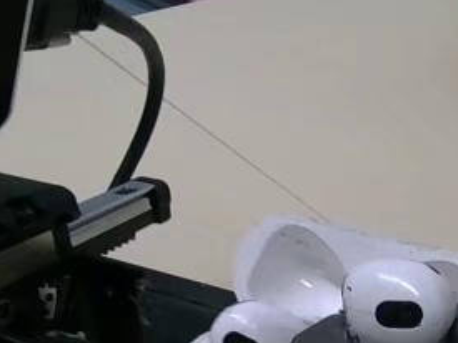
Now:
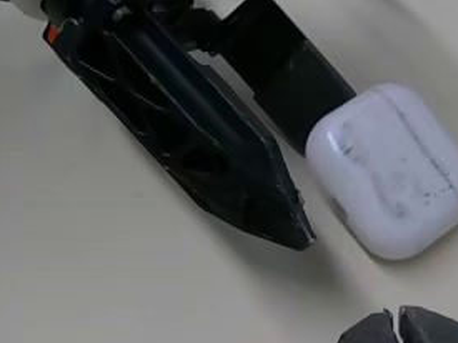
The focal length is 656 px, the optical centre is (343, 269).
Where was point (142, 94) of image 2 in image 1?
moved
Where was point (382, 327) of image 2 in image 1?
on the gripper
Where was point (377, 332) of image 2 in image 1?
on the gripper
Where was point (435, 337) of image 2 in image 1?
on the gripper
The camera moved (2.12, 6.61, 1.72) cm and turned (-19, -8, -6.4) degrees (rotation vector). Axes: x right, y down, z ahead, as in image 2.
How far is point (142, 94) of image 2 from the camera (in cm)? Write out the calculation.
Match in image 1: it moved, so can't triangulate
Depth by eye ≈ 17.9 cm
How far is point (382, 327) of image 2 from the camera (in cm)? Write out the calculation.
Match in image 1: it moves with the camera, so can't triangulate
Depth by eye ≈ 9.1 cm
